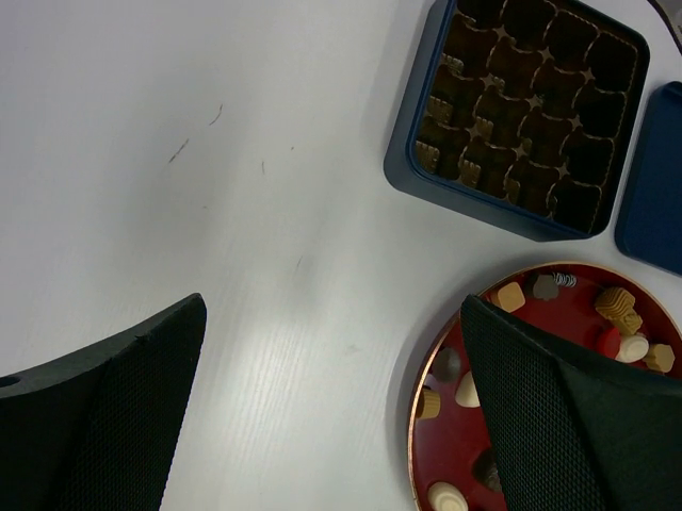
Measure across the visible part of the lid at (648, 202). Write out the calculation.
Physical span ≈ 16.1 cm
Edge pixels: (648, 105), (648, 263)
Span in pixels = 263 − 105 = 158 px
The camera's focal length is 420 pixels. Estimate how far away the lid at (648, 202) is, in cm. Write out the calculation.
Distance from the camera = focal length × physical span / span in pixels = 420 × 16.1 / 158 = 42.8 cm
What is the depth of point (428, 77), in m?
0.314
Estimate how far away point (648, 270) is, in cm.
42.0
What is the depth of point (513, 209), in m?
0.325
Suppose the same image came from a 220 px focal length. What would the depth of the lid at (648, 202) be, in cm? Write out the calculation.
Distance from the camera = focal length × physical span / span in pixels = 220 × 16.1 / 158 = 22.4 cm
